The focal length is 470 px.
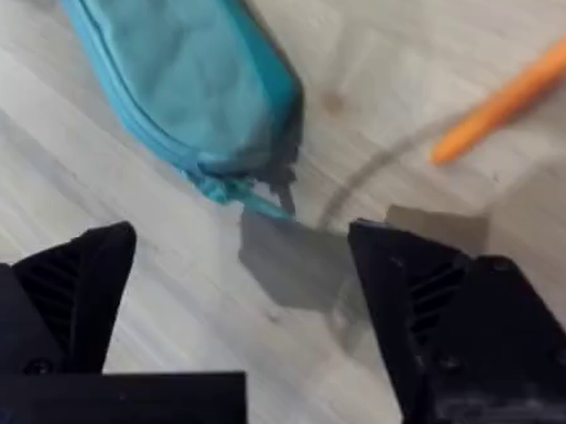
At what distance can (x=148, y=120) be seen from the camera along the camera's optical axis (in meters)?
0.194

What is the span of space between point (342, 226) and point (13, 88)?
0.284 meters

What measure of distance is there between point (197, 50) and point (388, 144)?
4.08 inches

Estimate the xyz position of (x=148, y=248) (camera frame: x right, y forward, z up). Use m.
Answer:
(-0.093, 0.320, -0.025)

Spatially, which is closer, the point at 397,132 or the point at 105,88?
the point at 105,88

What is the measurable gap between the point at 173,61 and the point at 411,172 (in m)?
0.125

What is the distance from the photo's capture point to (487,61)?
0.708 feet

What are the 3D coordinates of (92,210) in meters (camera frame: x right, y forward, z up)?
(-0.141, 0.338, 0.001)

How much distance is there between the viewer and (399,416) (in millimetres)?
258

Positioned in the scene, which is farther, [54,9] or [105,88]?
[54,9]

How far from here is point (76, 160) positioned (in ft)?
1.103

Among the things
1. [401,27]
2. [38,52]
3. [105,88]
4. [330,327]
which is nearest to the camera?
[105,88]

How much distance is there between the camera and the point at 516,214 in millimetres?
222

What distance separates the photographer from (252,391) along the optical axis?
30.2cm

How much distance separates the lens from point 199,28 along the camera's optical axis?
8.41 inches

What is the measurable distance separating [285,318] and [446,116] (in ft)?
0.468

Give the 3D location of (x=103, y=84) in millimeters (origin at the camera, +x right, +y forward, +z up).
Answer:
(-77, 196, 55)

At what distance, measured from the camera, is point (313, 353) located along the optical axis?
278 mm

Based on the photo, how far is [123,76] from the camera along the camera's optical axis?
0.191m

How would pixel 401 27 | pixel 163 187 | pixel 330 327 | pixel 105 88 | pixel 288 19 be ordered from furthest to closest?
1. pixel 163 187
2. pixel 330 327
3. pixel 288 19
4. pixel 401 27
5. pixel 105 88

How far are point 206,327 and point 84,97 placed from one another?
18.3cm

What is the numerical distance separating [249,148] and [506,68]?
0.117 m

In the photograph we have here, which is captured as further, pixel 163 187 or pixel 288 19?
pixel 163 187
